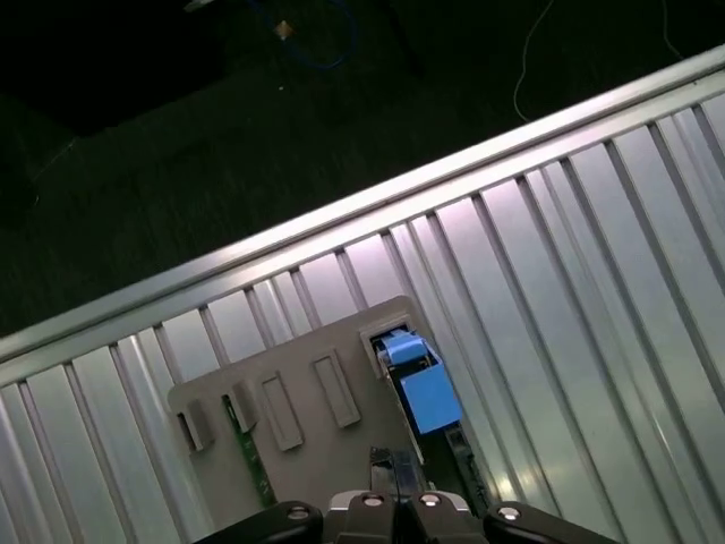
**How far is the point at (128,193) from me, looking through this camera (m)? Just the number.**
1.18

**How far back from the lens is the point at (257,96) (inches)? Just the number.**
47

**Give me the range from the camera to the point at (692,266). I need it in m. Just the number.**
0.36

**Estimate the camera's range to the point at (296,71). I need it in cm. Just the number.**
120

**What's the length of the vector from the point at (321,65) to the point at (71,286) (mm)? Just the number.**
890

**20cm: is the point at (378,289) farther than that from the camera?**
Yes.

